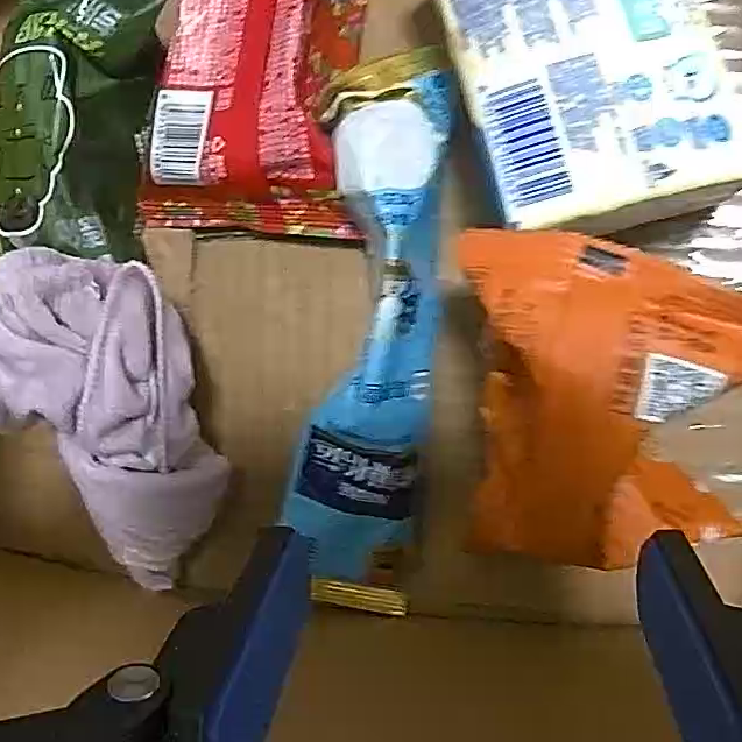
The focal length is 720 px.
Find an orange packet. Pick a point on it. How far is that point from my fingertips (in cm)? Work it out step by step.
Where the fingertips would meet: at (482, 557), depth: about 12.9 cm
Orange packet: at (608, 338), depth: about 13.9 cm
Ahead = object depth - fingertip depth = 13.9 - 12.9 = 1.0 cm
Right of the fingertips: about 2.5 cm
Down from the fingertips: about -4.0 cm
Distance = sqrt(ahead^2 + right^2 + down^2) = sqrt(1.0^2 + 2.5^2 + (-4.0)^2) = 4.8 cm
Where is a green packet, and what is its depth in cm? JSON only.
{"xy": [78, 64], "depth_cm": 17.5}
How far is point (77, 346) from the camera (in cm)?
15.8
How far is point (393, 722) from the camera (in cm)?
15.2
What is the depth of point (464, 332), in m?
0.205
